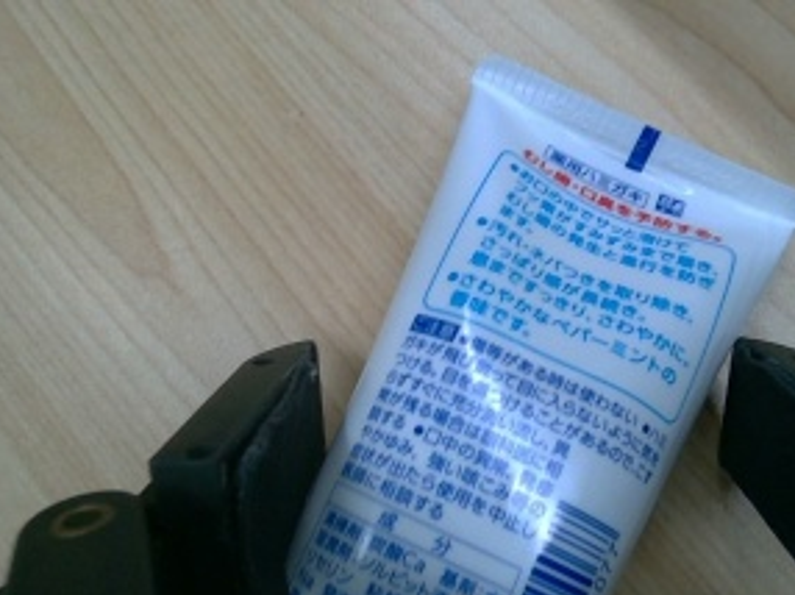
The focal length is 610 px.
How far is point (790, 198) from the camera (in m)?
0.100
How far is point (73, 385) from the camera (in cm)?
10.7
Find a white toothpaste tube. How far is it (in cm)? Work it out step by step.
Pixel: (601, 243)
Opposite edges: (371, 357), (666, 472)
Size in the image = √((666 - 371)² + (472 - 357)²) = 317 px
True size ≈ 4.9 cm
Depth = focal length · true size / size in the image = 610 · 4.9 / 317 = 9.4 cm
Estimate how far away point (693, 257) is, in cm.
9.7
